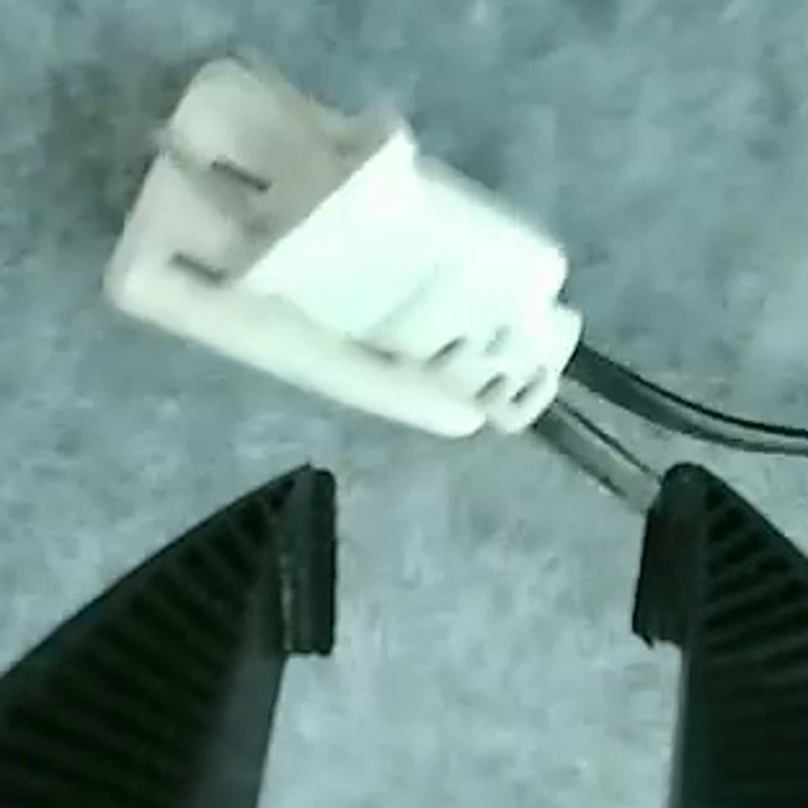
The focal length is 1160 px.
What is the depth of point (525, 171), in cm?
15.4
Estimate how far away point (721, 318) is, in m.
0.17
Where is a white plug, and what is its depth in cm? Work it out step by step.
Location: (298, 238)
Edges: (152, 172), (573, 341)
Apparent size = sqrt((573 - 152)^2 + (341 - 172)^2) = 454 px
Real size ≈ 5.8 cm
Depth = focal length * real size / apparent size = 1160 * 5.8 / 454 = 14.8 cm
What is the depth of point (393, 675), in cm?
17.7
